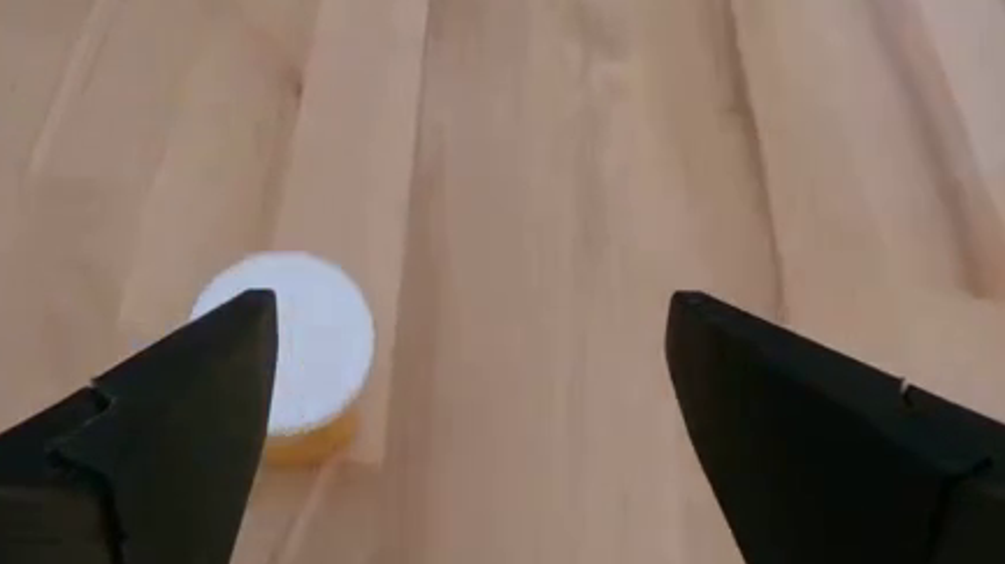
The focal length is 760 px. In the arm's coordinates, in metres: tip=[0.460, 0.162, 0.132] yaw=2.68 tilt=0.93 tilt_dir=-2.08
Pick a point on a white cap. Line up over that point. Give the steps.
White cap: at (326, 321)
Going straight down, the gripper lands at: (423, 502)
Offset right in the image ~ -0.027 m
Offset up in the image ~ 0.029 m
Image right, in the arm's axes = (cos(yaw), sin(yaw)) = (cos(2.68), sin(2.68)) = (-0.895, 0.445)
Image up, in the arm's axes = (-sin(yaw), cos(yaw)) = (-0.445, -0.895)
Move = offset right * image right + offset up * image up = -0.027 * (-0.895, 0.445) + 0.029 * (-0.445, -0.895) = (0.011, -0.038) m
Goal = tip + move = (0.460, 0.162) + (0.011, -0.038) = (0.471, 0.124) m
Length of the move = sqrt(0.011**2 + (-0.038)**2) = 0.040 m
Lined up already (within 0.02 m)? 0.040 >= 0.02, so no
